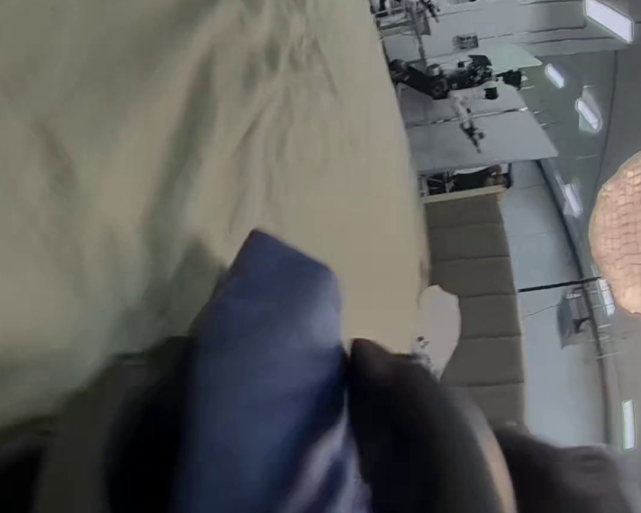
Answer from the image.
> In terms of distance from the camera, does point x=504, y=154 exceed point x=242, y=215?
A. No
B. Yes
B. Yes
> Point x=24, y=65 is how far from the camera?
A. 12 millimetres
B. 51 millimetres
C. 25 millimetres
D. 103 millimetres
B. 51 millimetres
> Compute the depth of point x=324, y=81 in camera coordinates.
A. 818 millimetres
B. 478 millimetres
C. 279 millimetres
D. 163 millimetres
C. 279 millimetres
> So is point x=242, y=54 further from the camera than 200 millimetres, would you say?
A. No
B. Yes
A. No
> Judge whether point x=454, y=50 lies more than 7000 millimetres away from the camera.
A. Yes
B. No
B. No
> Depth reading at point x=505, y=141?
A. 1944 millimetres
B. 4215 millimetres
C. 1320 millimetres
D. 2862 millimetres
D. 2862 millimetres
